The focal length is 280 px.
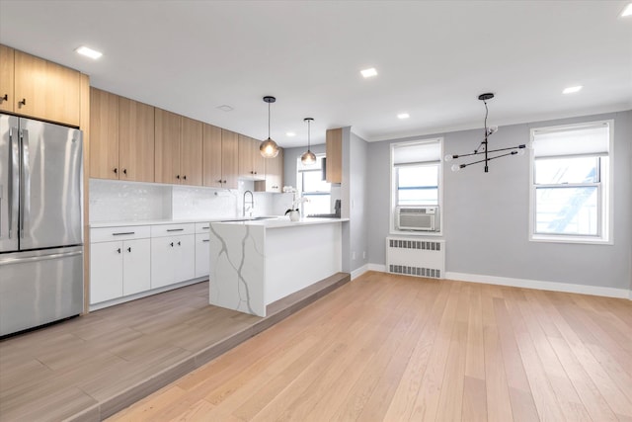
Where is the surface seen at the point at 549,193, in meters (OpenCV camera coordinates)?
(3.73, -0.28, 4.45)

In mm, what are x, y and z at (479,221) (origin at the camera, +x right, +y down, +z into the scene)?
(2822, 188, 4809)

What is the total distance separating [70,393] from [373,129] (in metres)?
5.09

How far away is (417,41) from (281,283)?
2956 mm

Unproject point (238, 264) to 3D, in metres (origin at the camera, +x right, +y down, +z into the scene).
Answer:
(-0.88, 0.61, 3.16)

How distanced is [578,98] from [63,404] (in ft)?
19.6

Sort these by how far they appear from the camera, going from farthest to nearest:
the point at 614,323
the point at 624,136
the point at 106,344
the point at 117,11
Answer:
1. the point at 624,136
2. the point at 614,323
3. the point at 106,344
4. the point at 117,11

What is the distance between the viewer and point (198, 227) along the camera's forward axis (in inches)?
172

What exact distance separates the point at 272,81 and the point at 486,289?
440cm

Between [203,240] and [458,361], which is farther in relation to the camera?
[203,240]

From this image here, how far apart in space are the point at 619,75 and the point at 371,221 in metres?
3.84

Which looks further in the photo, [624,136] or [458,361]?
[624,136]

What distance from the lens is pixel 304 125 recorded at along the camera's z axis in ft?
15.9

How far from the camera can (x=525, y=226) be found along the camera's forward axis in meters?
4.48

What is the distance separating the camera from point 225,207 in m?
5.62

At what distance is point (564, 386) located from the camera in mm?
2010

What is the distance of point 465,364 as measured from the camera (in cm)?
231

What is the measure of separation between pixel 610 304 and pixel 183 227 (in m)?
5.99

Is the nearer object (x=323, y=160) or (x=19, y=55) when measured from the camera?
(x=19, y=55)

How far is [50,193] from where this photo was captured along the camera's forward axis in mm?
2771

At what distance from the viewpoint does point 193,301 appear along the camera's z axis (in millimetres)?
3512

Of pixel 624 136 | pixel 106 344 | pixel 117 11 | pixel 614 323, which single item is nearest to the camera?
pixel 117 11

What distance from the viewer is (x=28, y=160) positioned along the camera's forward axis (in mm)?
2625
